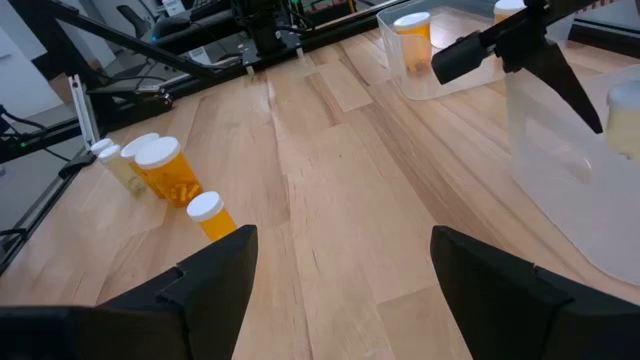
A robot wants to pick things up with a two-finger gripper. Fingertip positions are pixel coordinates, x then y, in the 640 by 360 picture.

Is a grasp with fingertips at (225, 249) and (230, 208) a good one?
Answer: Yes

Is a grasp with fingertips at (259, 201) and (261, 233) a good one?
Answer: No

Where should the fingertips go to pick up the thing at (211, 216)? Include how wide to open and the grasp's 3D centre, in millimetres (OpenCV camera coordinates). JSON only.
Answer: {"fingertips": [[193, 236], [249, 220]], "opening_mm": 48, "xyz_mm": [-78, 37, 259]}

